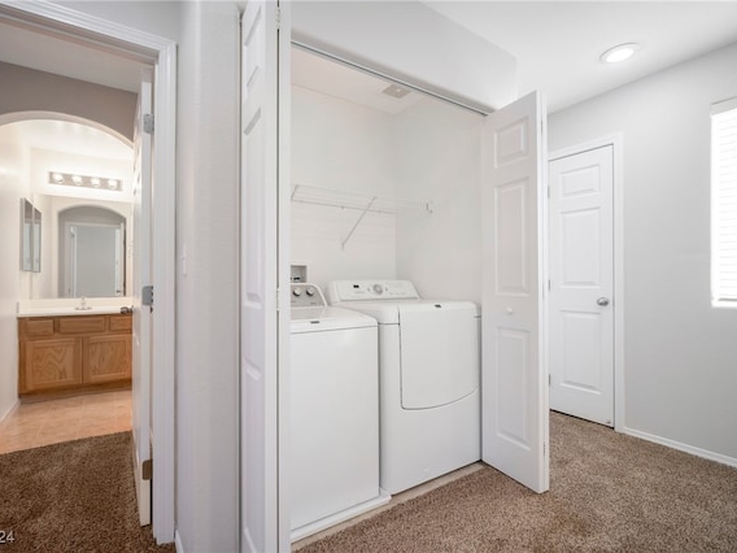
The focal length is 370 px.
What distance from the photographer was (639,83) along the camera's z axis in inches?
104

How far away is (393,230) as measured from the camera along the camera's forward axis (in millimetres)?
3016

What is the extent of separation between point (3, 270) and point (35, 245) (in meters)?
1.11

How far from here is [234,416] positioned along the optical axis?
131 cm

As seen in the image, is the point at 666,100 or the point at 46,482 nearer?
the point at 46,482

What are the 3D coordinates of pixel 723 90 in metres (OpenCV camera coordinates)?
(2.14, -1.12, 2.29)

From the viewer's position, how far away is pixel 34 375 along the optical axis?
3.30 m

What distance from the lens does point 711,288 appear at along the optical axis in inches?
91.4

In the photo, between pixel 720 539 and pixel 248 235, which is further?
pixel 720 539

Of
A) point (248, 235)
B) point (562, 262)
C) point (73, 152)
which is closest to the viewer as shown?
point (248, 235)

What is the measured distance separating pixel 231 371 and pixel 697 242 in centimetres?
282

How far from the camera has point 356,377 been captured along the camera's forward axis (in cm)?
173

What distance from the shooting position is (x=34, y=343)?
3.30 m

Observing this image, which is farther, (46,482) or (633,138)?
(633,138)

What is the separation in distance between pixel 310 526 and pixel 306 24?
2.14 m

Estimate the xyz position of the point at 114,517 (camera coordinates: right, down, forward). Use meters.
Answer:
(-1.19, 1.12, 1.68)

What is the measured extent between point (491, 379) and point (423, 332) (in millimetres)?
563

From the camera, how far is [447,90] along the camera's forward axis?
1994 millimetres

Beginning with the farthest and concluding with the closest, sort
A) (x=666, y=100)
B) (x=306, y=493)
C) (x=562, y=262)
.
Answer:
(x=562, y=262)
(x=666, y=100)
(x=306, y=493)

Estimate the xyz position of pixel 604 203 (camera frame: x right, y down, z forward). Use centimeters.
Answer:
(175, -55, 280)

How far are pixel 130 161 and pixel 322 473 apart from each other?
166 inches

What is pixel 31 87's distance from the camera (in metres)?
2.29

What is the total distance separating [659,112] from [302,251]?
259 cm
